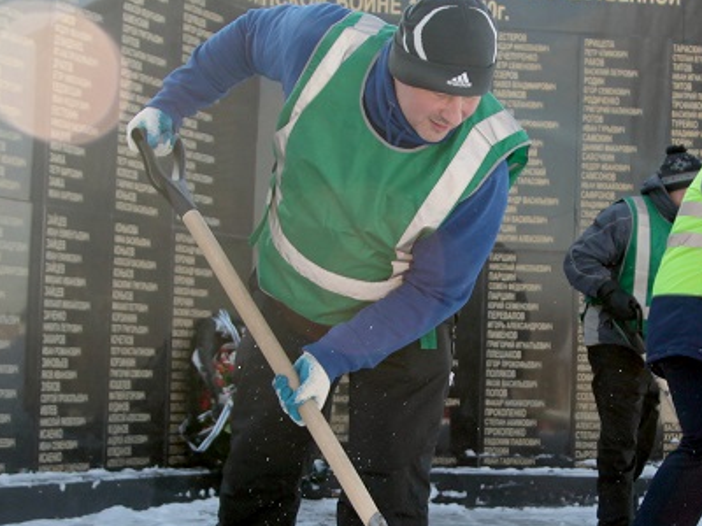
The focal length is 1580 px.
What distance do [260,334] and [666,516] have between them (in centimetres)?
172

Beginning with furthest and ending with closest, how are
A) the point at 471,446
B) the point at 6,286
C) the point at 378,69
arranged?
the point at 471,446, the point at 6,286, the point at 378,69

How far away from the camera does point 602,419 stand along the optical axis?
261 inches

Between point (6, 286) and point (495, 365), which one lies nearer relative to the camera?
point (6, 286)

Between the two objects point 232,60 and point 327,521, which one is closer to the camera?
point 232,60

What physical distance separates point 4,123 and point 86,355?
115 centimetres

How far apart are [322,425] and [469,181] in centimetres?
65

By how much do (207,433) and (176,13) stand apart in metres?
2.11

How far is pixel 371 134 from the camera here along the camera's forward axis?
3.62 metres

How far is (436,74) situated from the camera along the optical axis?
11.0 feet

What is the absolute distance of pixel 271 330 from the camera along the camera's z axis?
3819 mm

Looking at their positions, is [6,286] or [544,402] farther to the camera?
[544,402]

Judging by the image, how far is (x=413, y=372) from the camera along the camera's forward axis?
378 cm

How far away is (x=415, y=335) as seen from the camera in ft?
12.0

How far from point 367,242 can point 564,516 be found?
15.3 ft

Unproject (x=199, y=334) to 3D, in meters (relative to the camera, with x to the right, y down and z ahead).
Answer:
(-0.76, 0.35, 8.02)

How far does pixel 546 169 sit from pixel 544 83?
1.59 ft

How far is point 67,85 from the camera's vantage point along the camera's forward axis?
7233 millimetres

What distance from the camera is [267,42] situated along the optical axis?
3.93 m

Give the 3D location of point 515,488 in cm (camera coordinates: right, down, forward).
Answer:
(88, 120, 847)

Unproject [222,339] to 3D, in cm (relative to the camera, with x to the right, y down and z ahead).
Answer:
(-65, 38, 808)

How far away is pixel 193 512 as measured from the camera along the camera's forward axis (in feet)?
24.6

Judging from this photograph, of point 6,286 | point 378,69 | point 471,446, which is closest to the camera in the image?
point 378,69
